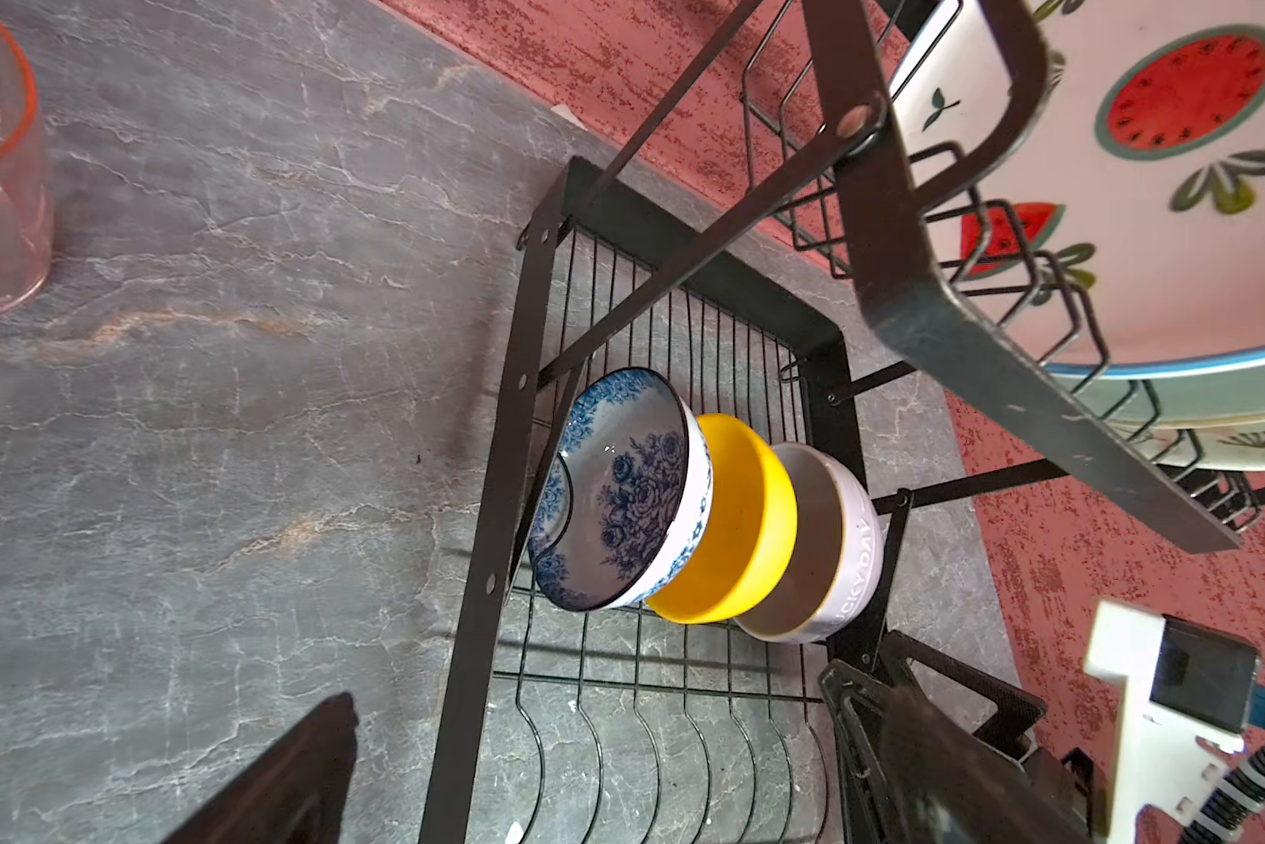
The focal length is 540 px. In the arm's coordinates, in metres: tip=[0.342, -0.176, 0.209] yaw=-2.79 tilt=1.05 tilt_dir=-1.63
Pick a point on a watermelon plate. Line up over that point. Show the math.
Watermelon plate: at (1184, 190)
Spot straight below the gripper: (361, 713)
Gap right in the image: about 0.139 m
Gap up in the image: about 0.126 m
Image right, in the arm's axes = (cos(yaw), sin(yaw)) = (cos(-2.79), sin(-2.79)) = (-0.939, -0.344)
Image up, in the arm's axes = (-sin(yaw), cos(yaw)) = (0.344, -0.939)
Move = gap right * image right + gap up * image up = 0.139 * (-0.939, -0.344) + 0.126 * (0.344, -0.939) = (-0.087, -0.166) m
New position = tip + move = (0.342, -0.176) + (-0.087, -0.166) = (0.255, -0.342) m
Length of the move = sqrt((-0.087)^2 + (-0.166)^2) = 0.187 m
Lined up before moving (within 0.02 m)? 0.187 >= 0.02, so no
